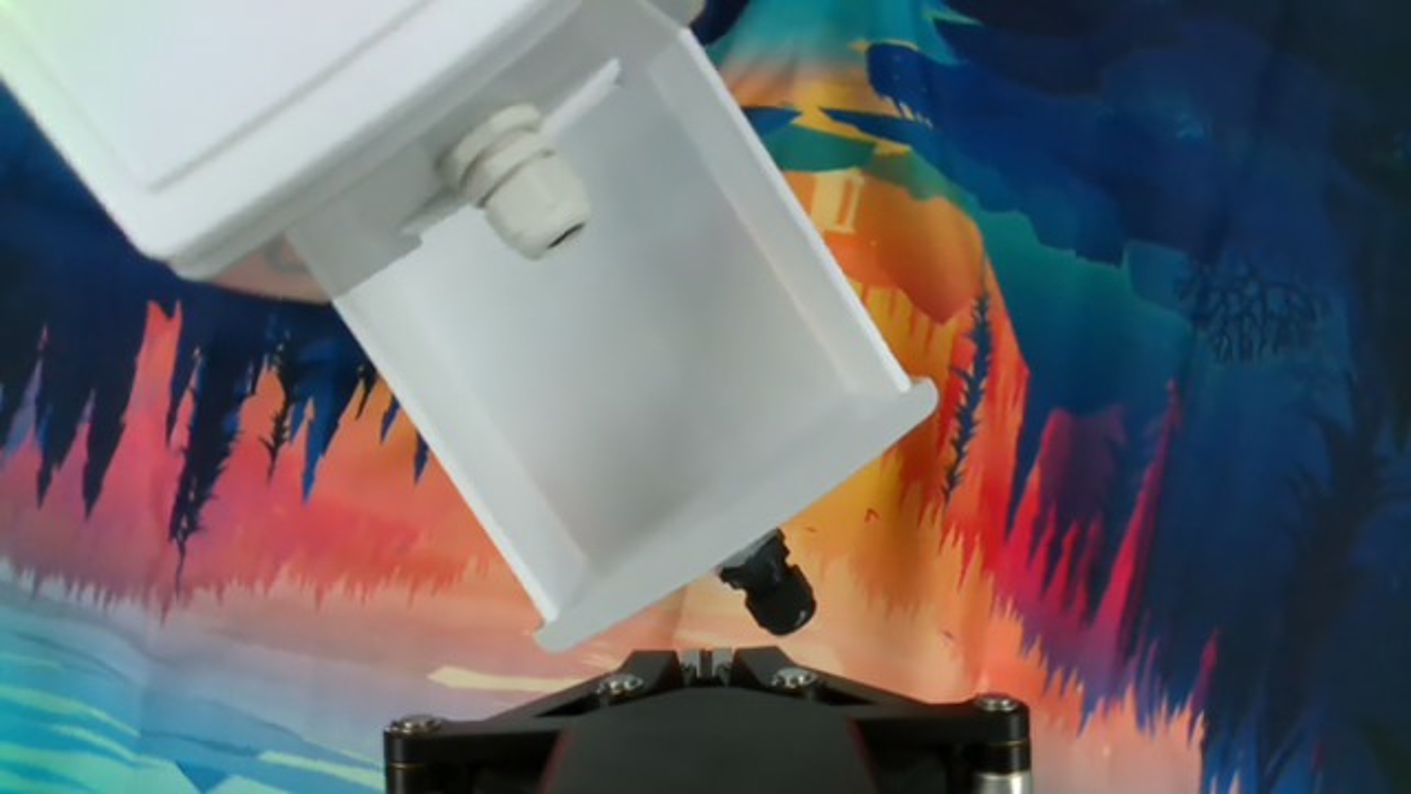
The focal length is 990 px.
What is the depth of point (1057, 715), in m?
0.44
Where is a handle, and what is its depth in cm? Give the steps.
Pixel: (770, 589)
Opposite edges: (746, 549), (797, 629)
Span in the image = √((797 - 746)² + (629 - 549)²) = 95 px
Physical span ≈ 3.7 cm
Depth = focal length · physical span / span in the image = 990 · 3.7 / 95 = 38.6 cm
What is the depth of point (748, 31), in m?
0.43
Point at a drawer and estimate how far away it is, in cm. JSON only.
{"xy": [629, 351], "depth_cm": 43.2}
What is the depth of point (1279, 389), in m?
0.45
